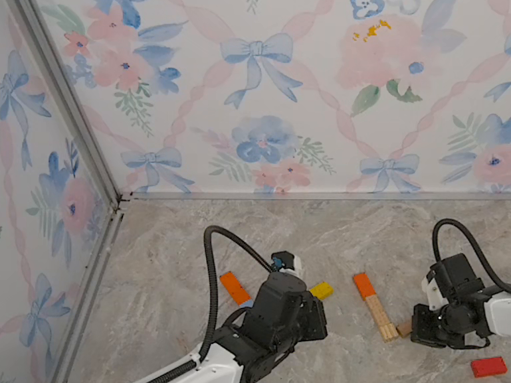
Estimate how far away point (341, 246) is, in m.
1.142
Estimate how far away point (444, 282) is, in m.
0.828
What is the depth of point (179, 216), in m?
1.194
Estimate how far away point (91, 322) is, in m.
1.032
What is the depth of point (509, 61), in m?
1.003
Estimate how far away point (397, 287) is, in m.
1.070
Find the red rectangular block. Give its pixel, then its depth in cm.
(490, 366), 94.9 cm
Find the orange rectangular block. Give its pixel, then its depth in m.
(366, 288), 1.059 m
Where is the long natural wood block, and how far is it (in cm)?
(383, 321), 100.3 cm
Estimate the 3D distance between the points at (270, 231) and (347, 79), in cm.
38.1
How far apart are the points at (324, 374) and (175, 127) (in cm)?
63.8
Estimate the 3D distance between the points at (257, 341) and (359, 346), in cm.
36.0
